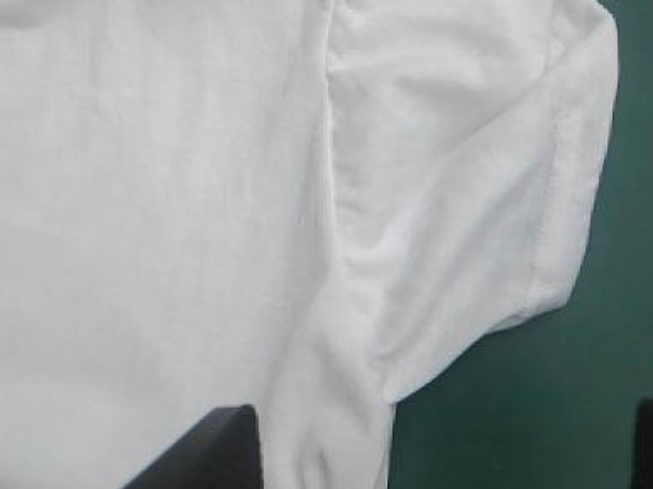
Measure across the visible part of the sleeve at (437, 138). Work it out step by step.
True size: about 9.7 cm
Endpoints: (330, 138), (606, 138)
Size in pixels = 606 - 330 = 276 px
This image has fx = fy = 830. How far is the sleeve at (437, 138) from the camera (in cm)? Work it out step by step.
Depth = focal length * true size / size in pixels = 830 * 9.7 / 276 = 29.2 cm
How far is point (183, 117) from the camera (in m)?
0.31
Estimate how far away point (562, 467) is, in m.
0.30
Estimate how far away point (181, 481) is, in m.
0.10
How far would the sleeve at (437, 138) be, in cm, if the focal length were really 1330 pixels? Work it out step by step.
Depth = focal length * true size / size in pixels = 1330 * 9.7 / 276 = 46.7 cm
